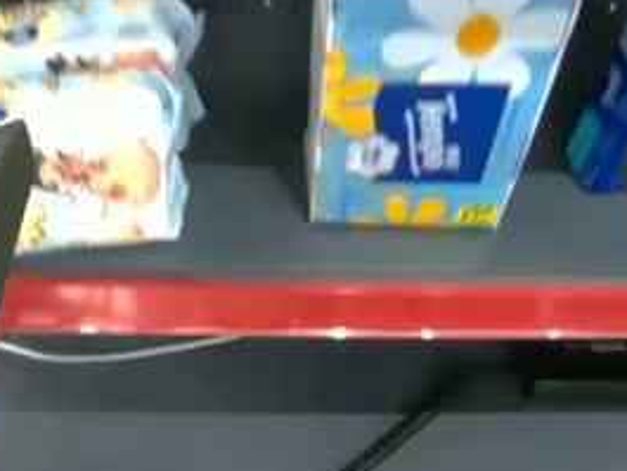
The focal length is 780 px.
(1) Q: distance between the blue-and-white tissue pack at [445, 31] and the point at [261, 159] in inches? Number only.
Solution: 8.3
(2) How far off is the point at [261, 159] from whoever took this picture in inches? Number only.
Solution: 23.5
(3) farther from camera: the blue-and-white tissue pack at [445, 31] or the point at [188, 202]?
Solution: point at [188, 202]
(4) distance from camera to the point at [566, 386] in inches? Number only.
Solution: 36.0
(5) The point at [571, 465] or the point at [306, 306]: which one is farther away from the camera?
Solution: point at [571, 465]
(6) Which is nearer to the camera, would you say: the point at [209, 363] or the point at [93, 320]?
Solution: point at [93, 320]
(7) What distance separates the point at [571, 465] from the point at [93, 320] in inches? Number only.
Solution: 23.4
